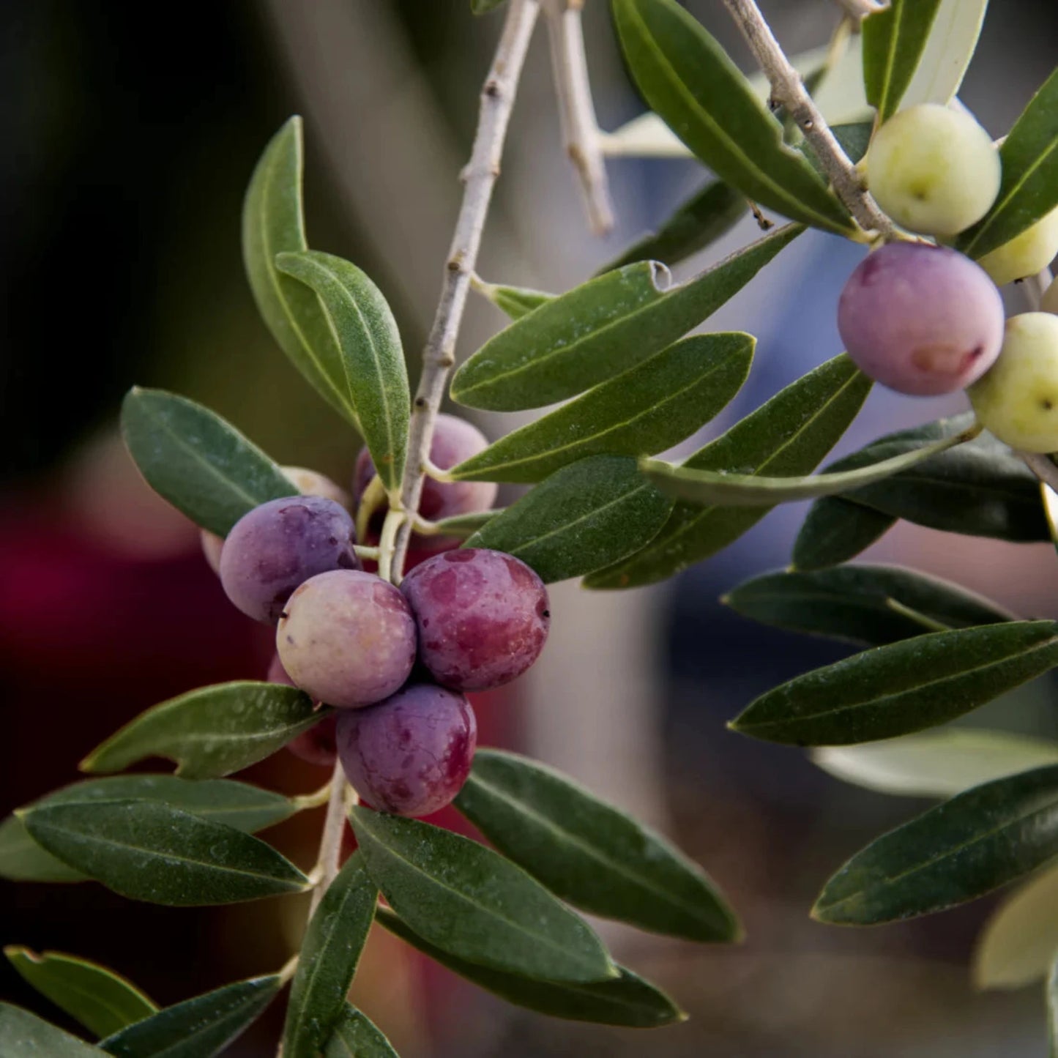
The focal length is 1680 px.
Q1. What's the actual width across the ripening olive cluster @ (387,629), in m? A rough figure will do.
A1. 0.04

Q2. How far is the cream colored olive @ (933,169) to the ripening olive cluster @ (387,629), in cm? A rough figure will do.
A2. 9

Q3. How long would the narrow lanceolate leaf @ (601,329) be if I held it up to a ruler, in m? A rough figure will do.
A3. 0.05

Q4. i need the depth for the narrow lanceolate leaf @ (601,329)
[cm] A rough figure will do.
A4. 22

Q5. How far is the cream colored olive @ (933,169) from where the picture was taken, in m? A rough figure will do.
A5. 0.20

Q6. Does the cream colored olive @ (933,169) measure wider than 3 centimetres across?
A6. no

